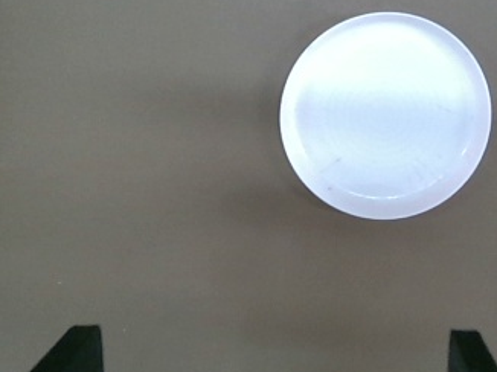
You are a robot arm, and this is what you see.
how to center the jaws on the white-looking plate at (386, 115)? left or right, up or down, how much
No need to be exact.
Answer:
Right 3 inches, then up 1 inch
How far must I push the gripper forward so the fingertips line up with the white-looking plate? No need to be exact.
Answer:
15 inches
